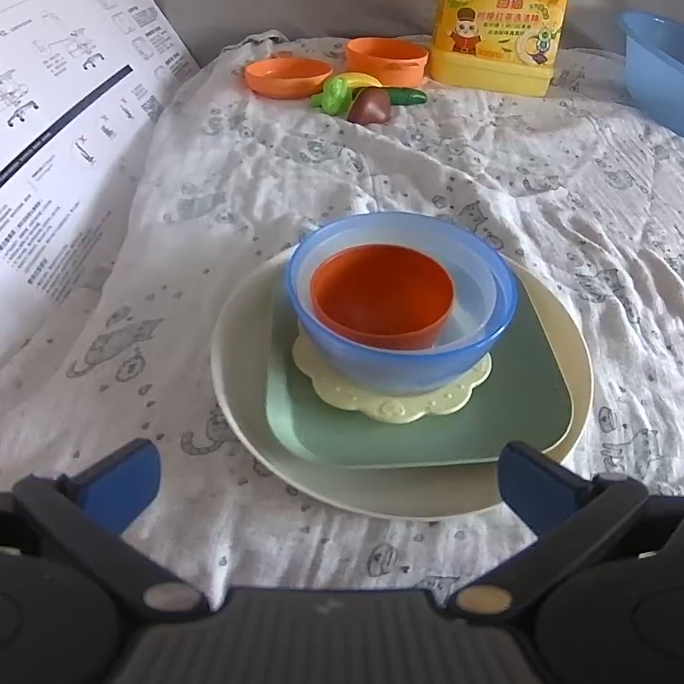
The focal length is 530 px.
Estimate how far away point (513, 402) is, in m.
0.234
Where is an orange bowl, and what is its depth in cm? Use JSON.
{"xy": [383, 300], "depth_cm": 24.9}
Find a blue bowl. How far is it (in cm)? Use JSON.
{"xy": [379, 358], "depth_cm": 20.7}
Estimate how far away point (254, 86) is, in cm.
50.3
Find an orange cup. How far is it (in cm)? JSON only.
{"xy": [386, 61], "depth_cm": 50.4}
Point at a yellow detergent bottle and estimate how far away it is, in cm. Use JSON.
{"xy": [504, 1], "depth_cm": 48.0}
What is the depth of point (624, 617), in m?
0.050
